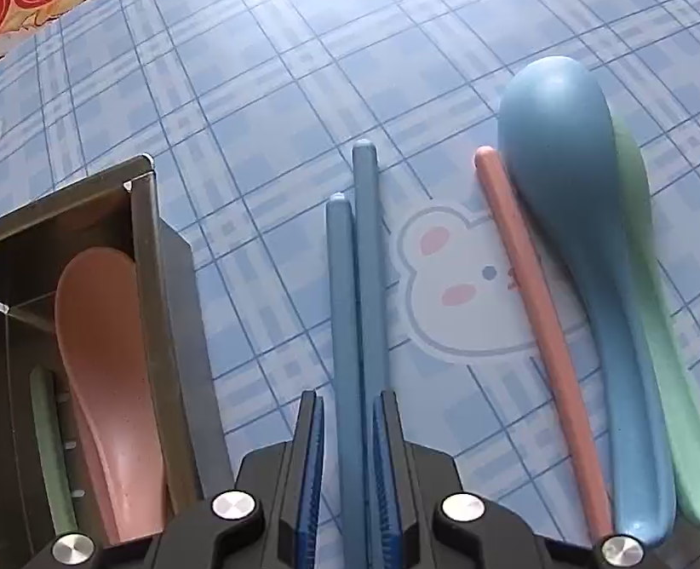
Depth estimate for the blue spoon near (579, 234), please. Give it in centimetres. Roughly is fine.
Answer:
Around 13 centimetres
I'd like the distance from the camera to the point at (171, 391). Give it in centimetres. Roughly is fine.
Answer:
Around 11 centimetres
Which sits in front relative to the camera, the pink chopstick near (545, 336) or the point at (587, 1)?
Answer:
The pink chopstick near (545, 336)
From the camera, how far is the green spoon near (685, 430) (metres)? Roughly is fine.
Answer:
Around 0.12 metres
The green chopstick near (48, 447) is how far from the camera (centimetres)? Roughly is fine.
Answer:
Around 14 centimetres
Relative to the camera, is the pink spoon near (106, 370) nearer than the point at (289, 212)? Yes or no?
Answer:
Yes
